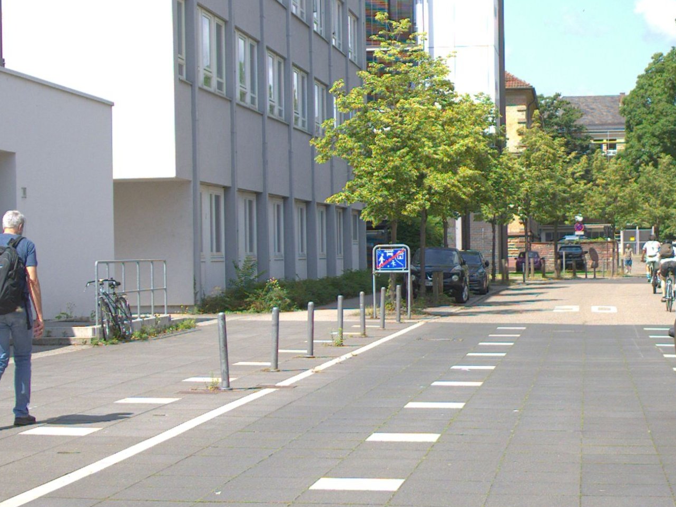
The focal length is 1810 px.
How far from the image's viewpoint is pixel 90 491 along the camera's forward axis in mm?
11046

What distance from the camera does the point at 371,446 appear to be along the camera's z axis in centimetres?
1371

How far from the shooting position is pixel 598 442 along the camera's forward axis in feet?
46.5

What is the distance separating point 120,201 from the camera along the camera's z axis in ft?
118

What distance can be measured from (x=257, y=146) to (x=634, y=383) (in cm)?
2918

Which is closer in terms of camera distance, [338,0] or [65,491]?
[65,491]

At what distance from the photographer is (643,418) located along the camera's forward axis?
1606 centimetres

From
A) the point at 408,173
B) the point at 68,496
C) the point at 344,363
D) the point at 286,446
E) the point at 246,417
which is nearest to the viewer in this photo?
the point at 68,496

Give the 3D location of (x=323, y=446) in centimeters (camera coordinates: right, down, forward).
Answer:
(-11, 145, 1369)

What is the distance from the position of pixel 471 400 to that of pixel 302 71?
39.2 meters

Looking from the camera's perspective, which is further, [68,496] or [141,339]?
[141,339]

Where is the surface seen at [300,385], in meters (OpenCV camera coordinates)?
(-0.41, 1.43, 19.71)

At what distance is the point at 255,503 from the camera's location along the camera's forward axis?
10.6 metres

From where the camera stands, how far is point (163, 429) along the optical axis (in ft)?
48.5

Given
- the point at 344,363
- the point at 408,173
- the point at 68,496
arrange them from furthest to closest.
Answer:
the point at 408,173 > the point at 344,363 > the point at 68,496

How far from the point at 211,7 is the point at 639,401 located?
26684mm

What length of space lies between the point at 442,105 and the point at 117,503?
99.4 ft

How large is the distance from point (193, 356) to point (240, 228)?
2255 cm

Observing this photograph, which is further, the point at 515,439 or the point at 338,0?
the point at 338,0

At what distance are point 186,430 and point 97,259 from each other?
19.6m

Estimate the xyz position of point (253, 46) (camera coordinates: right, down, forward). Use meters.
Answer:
(-2.29, -5.56, 48.95)

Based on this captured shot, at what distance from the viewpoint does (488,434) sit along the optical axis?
14.7m

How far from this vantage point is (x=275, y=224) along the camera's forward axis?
51.7m
